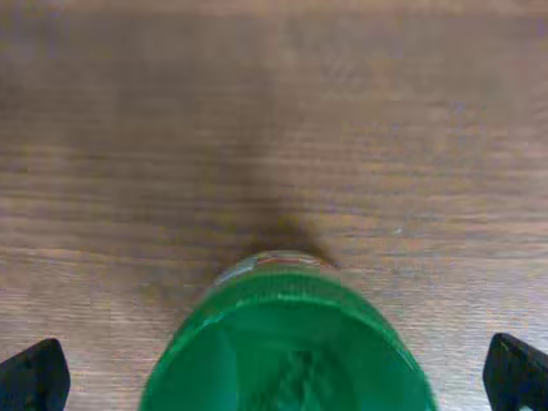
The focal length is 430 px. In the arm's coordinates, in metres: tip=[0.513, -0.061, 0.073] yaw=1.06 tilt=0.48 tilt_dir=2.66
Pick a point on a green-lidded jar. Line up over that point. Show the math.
Green-lidded jar: pixel (287, 368)
Where the gripper would land: (274, 360)
Error right in the picture ≈ 0.003 m
Error up in the picture ≈ 0.001 m
Picture right, in the arm's axes = (cos(yaw), sin(yaw)) = (cos(1.06), sin(1.06)) = (0.489, 0.872)
Picture up, in the arm's axes = (-sin(yaw), cos(yaw)) = (-0.872, 0.489)
Move = error right * picture right + error up * picture up = 0.003 * (0.489, 0.872) + 0.001 * (-0.872, 0.489) = (0.001, 0.003) m
New position = tip + move = (0.513, -0.061) + (0.001, 0.003) = (0.514, -0.058) m
Length of the move = sqrt(0.001^2 + 0.003^2) = 0.003 m
Lined up before moving (within 0.02 m)? 0.003 < 0.02, so yes
